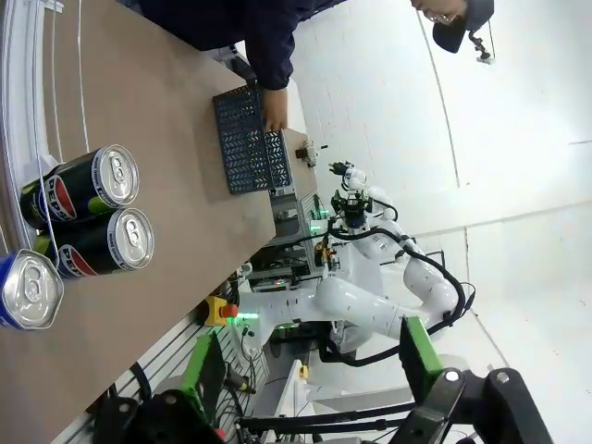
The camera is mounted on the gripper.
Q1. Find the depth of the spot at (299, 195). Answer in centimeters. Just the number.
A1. 283.9

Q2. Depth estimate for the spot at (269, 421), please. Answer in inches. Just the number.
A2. 27.3

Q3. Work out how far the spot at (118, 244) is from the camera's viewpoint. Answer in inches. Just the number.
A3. 9.9

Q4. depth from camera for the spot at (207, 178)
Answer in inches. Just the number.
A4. 30.1

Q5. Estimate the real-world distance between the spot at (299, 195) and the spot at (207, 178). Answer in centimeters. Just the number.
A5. 209.6

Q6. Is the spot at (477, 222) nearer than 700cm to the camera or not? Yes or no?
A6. Yes

